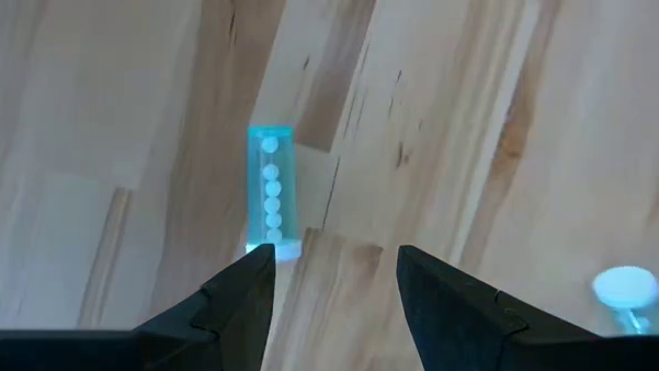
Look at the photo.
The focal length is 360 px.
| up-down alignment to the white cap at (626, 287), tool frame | 6.4cm down |
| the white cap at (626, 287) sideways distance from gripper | 17.7cm to the right |
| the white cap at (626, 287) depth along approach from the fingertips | 8.3cm |
